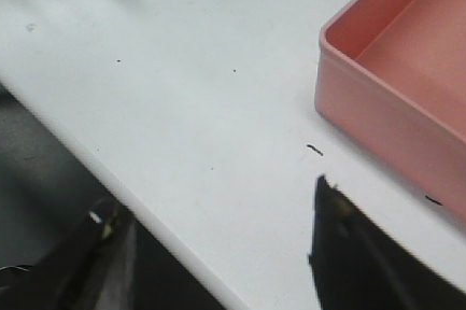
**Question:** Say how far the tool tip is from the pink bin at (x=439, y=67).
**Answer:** about 0.413 metres

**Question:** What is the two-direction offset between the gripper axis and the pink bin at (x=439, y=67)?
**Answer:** right by 0.198 metres and down by 0.076 metres

